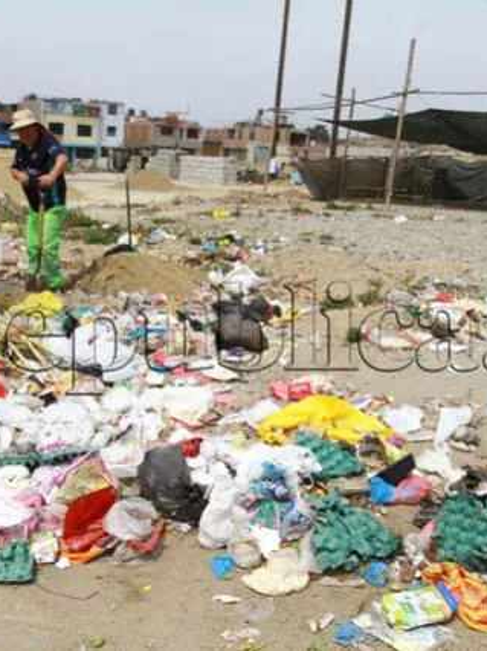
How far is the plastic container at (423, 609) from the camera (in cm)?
234.2
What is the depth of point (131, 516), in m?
2.686
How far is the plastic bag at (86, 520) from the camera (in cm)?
267.8
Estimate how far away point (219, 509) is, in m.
2.740
